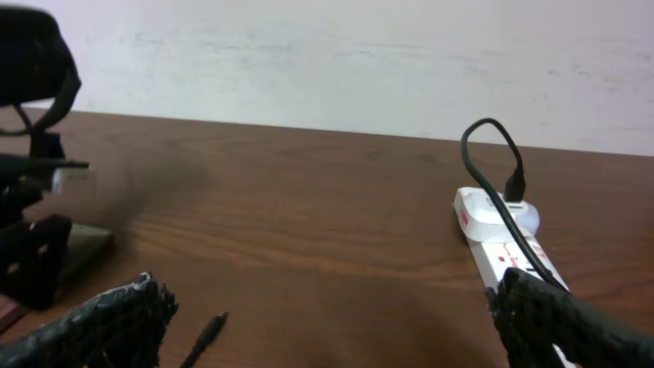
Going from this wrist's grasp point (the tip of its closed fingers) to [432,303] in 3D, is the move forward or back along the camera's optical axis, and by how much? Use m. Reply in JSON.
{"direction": "forward", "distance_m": 0.195}

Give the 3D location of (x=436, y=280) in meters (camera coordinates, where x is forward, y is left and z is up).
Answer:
(0.312, -0.106, -0.093)

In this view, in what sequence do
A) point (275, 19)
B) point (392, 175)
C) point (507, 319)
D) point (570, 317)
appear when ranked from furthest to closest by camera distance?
point (275, 19) > point (392, 175) > point (507, 319) > point (570, 317)

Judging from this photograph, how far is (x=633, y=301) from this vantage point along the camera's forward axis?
0.29m

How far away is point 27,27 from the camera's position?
22.1 cm

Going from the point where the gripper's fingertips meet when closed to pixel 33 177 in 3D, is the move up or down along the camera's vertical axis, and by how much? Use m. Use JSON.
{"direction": "up", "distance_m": 0.039}

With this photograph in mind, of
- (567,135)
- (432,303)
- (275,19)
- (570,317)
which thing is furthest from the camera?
(567,135)

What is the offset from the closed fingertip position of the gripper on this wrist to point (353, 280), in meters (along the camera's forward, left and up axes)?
(0.217, -0.028, -0.058)

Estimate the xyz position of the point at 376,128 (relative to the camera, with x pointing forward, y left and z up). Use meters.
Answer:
(0.608, -0.096, 0.099)

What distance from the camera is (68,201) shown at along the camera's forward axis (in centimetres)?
41.6

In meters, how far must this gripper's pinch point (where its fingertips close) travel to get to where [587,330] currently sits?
0.06

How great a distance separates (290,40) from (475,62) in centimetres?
30.3

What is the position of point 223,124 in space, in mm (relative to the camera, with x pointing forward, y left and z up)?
(636, 193, 111)

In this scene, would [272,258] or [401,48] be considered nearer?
[272,258]

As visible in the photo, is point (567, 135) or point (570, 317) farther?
point (567, 135)

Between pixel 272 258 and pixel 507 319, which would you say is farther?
pixel 272 258

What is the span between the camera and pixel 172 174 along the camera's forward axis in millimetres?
475

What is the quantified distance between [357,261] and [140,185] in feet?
1.04

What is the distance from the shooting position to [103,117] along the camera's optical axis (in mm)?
667

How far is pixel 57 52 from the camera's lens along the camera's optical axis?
0.24 metres

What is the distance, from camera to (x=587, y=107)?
0.55m

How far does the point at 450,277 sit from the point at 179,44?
1.828 feet

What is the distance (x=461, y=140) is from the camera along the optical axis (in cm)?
55.0

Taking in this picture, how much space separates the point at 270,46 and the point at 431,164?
0.33m

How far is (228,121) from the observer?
2.077 feet

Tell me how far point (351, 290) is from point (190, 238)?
183mm

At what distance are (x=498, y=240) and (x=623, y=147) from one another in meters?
0.45
